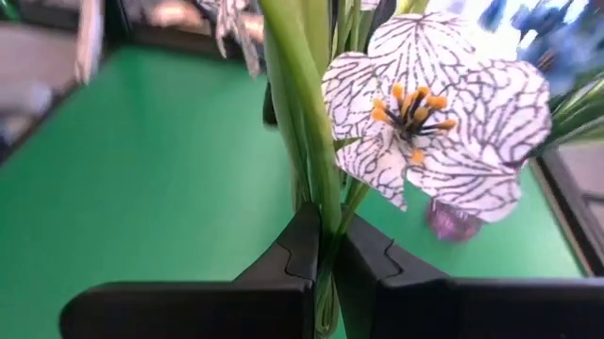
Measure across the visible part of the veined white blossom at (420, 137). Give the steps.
Real size: about 4.1 cm
Endpoints: (383, 194), (476, 54)
Size in the image = sqrt((476 - 383)^2 + (194 - 54)^2) = 168 px
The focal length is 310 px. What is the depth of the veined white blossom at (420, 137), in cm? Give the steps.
Distance from the camera = focal length * real size / size in the image = 310 * 4.1 / 168 = 7.6 cm
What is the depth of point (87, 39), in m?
0.483
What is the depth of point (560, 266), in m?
0.369
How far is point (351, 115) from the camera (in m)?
0.081
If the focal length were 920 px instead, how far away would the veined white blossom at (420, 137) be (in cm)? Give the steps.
Distance from the camera = focal length * real size / size in the image = 920 * 4.1 / 168 = 22.5 cm
